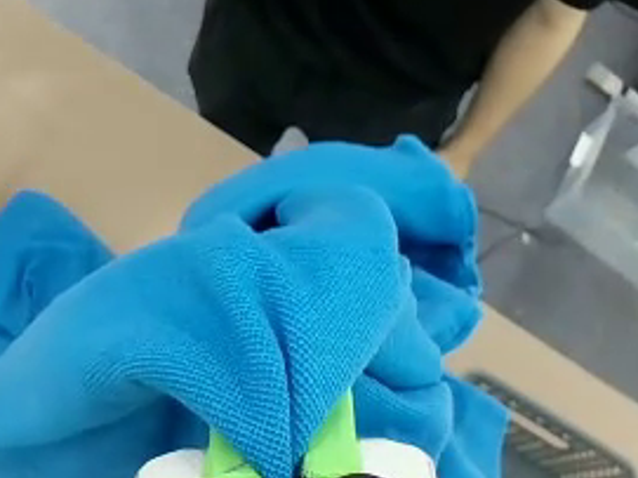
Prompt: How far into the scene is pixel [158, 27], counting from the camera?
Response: 73.1 in

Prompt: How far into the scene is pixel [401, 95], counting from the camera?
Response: 36.3 in

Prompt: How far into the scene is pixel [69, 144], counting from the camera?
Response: 32.7 in

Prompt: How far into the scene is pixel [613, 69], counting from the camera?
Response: 90.6 in

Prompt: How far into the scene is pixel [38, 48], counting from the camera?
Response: 33.4 in

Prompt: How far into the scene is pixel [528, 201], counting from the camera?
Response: 81.3 in

